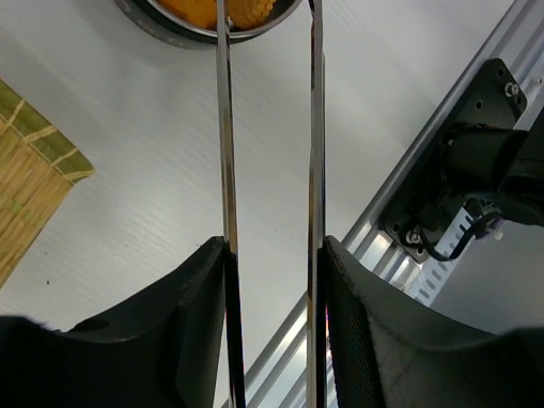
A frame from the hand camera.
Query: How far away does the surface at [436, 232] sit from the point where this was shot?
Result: 395 mm
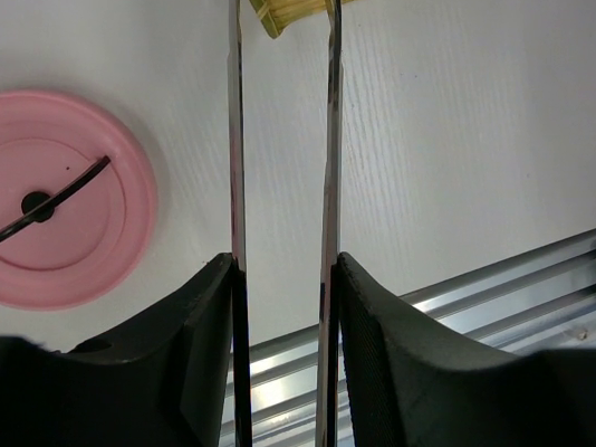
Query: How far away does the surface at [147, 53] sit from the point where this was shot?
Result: 234 mm
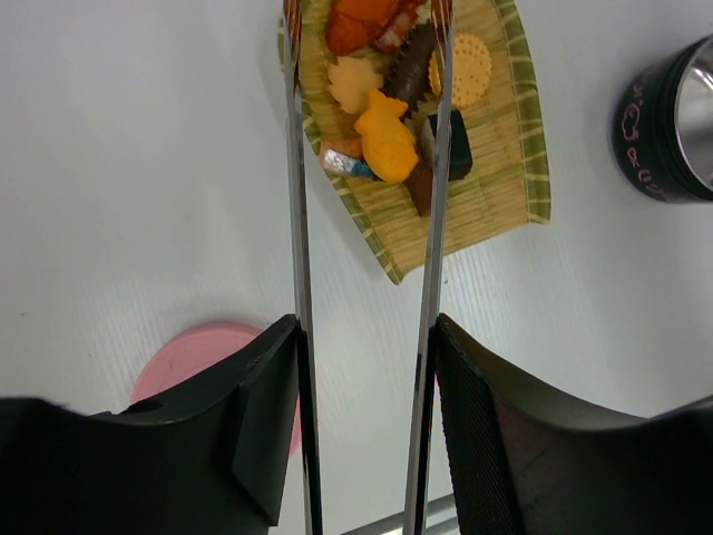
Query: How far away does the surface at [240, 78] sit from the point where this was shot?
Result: 307 mm
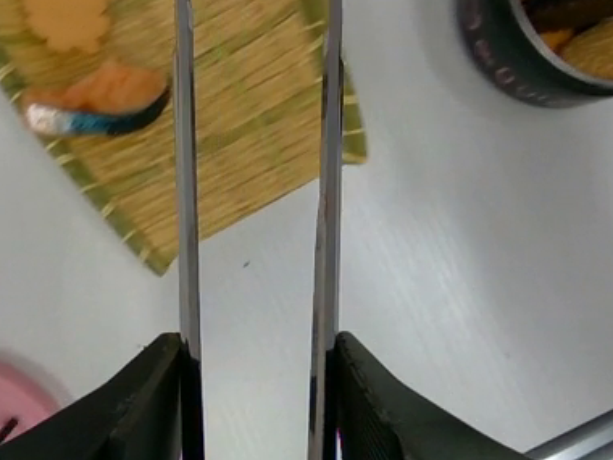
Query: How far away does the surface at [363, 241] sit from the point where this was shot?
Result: 363 mm
